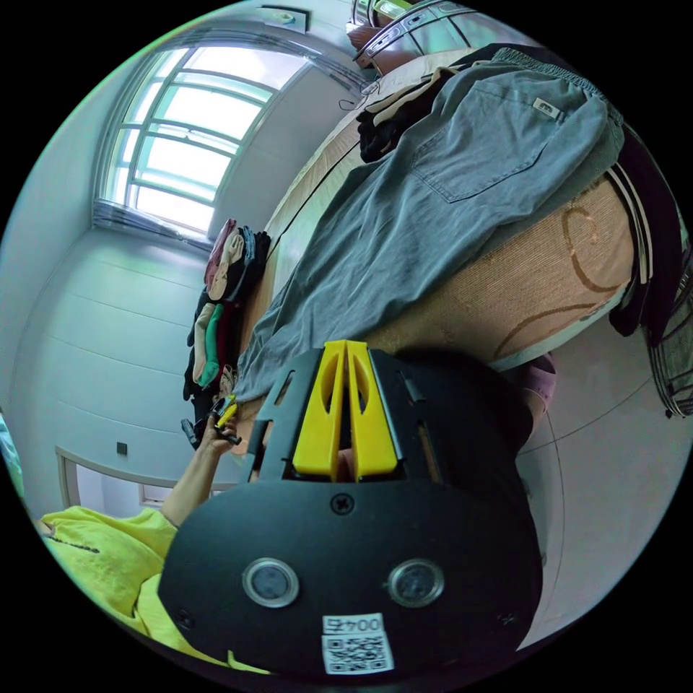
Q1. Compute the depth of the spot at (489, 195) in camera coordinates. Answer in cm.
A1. The spot at (489, 195) sits about 13.0cm away.

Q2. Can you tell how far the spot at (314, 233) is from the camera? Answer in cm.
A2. Close to 40.6cm.

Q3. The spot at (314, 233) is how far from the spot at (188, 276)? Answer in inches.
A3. About 101.6in.

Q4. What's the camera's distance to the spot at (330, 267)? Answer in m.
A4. Looks like 0.368m.

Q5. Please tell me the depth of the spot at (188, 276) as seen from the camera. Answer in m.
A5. About 1.954m.

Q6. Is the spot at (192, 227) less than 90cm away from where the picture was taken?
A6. no

